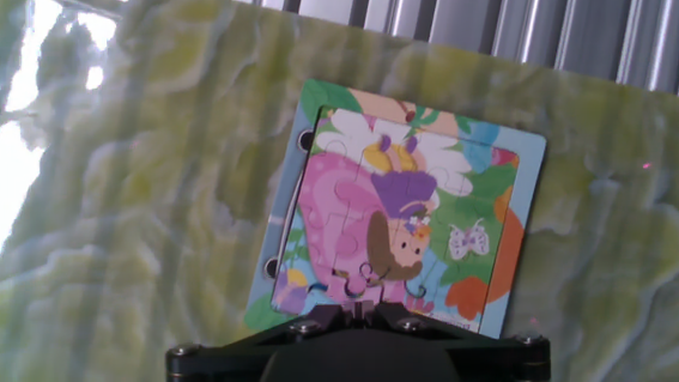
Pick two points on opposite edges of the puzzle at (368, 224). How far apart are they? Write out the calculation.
Physical span ≈ 14.6 cm
Opposite edges: (275, 202), (515, 259)
Span in the image = √((515 − 275)² + (259 − 202)²) = 247 px
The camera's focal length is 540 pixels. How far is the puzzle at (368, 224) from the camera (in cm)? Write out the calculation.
Distance = focal length × physical span ÷ span in the image = 540 × 14.6 ÷ 247 = 31.9 cm
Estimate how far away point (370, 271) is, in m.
0.317
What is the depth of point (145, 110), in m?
0.319
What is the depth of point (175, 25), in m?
0.320
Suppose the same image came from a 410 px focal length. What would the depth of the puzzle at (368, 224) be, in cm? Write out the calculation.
Distance = focal length × physical span ÷ span in the image = 410 × 14.6 ÷ 247 = 24.2 cm
